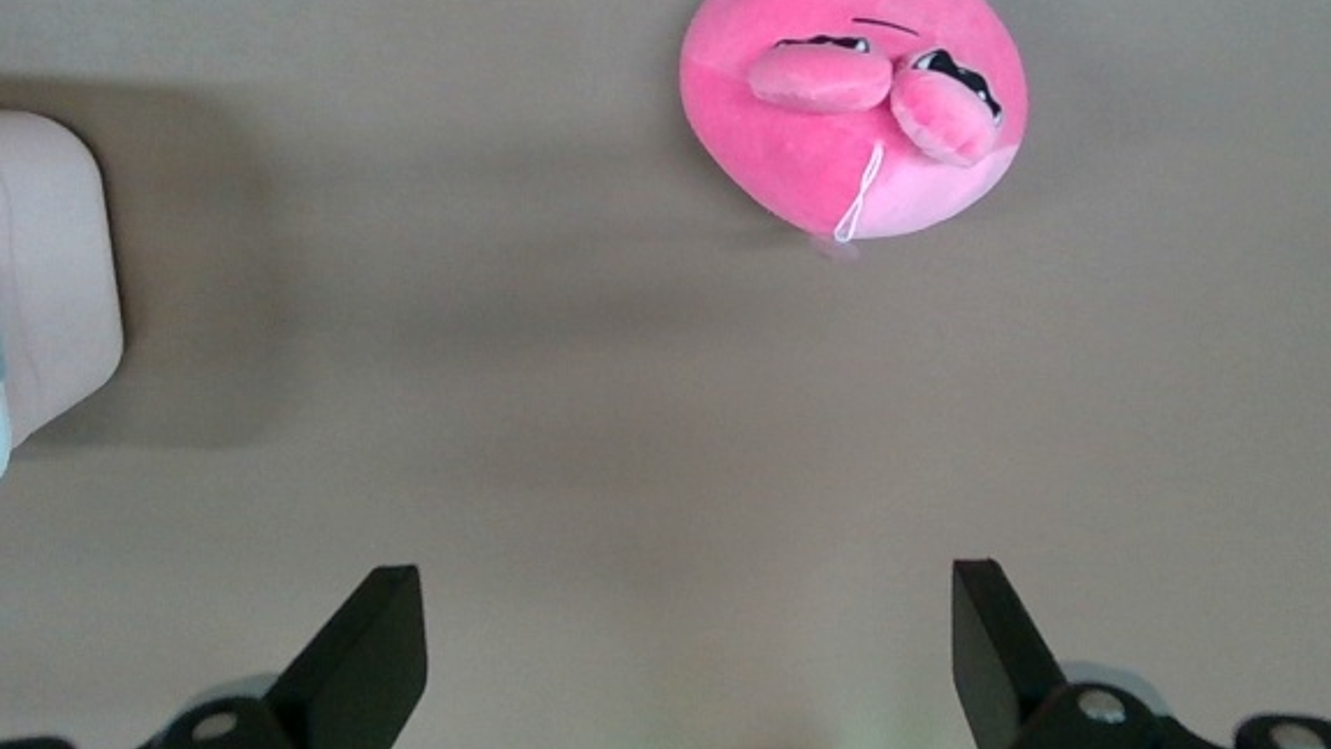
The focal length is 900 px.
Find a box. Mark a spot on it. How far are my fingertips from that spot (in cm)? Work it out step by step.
Where the fingertips would meet: pixel (688, 578), depth ~ 16.4 cm
Box: pixel (54, 274), depth ~ 52.9 cm
Forward = object depth - fingertip depth = 52.9 - 16.4 = 36.5 cm
Right of the fingertips ~ -40.2 cm
Down from the fingertips ~ -4.6 cm
Straight-line distance = sqrt(forward**2 + right**2 + down**2) = sqrt(36.5**2 + (-40.2)**2 + (-4.6)**2) = 54.5 cm
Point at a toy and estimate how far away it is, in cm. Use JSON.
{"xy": [845, 93], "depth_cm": 38.4}
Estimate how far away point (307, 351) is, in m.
0.62
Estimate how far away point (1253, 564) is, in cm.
64.1
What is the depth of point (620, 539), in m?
0.65
